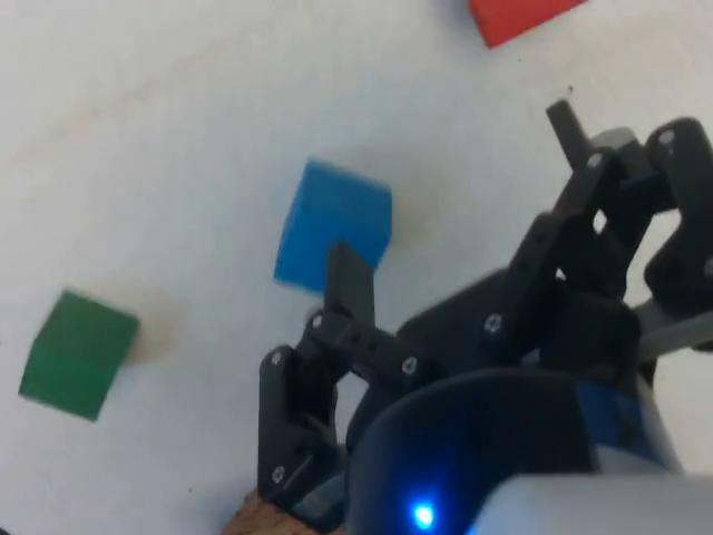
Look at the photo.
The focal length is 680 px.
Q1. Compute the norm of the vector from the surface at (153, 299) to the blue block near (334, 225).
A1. ~15.5 cm

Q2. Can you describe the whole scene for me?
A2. A dark robot gripper with its fingers spread apart reaches over a pale, off-white surface. A blue block lies near one of the fingers, a green block sits off to the left, and part of a red block shows at the top edge. A small blue light glows on the gripper's body.

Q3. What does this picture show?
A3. It shows a black robot gripper above a whitish surface with blue, green and red blocks on it.

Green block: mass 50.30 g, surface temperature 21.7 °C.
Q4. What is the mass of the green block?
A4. 50.30 g

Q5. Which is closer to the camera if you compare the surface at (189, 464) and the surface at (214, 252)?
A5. The surface at (214, 252)

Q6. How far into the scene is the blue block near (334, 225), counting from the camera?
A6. ~34.1 cm

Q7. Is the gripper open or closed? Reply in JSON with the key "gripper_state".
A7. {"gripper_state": "open"}

